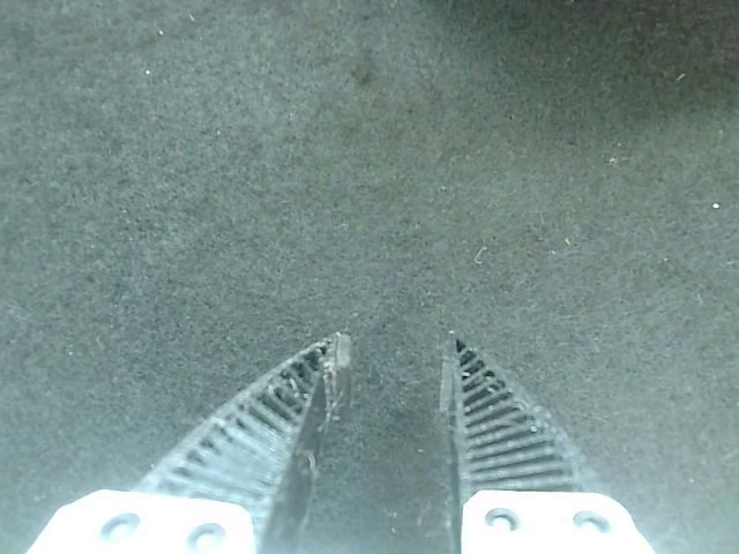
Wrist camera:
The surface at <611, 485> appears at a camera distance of 13.6 cm.
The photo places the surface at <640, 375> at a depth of 13.6 cm.
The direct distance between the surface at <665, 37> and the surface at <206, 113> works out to 13.2 cm.
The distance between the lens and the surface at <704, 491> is 13.4 cm.
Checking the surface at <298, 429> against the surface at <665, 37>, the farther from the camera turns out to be the surface at <665, 37>.
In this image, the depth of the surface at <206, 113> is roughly 15.8 cm.
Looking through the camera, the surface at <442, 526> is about 14.0 cm away.
